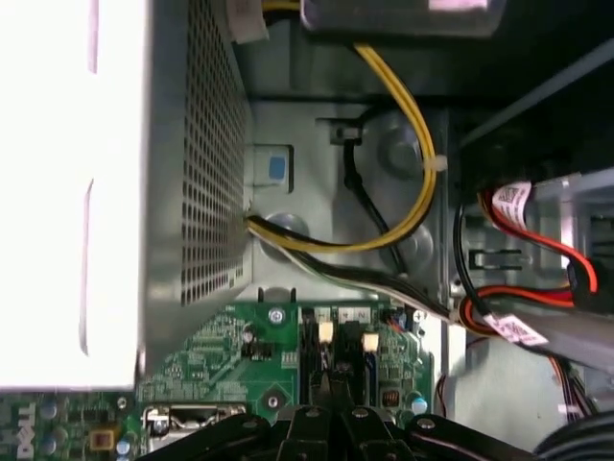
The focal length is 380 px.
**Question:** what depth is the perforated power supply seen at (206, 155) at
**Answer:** It's roughly 9.4 cm from the lens.

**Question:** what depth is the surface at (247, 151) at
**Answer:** It's roughly 18.0 cm from the lens.

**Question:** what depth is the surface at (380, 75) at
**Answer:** It's roughly 12.4 cm from the lens.

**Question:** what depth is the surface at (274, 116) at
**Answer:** It's roughly 20.8 cm from the lens.

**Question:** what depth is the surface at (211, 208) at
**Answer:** It's roughly 10.1 cm from the lens.

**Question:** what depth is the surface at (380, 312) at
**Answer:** It's roughly 19.3 cm from the lens.

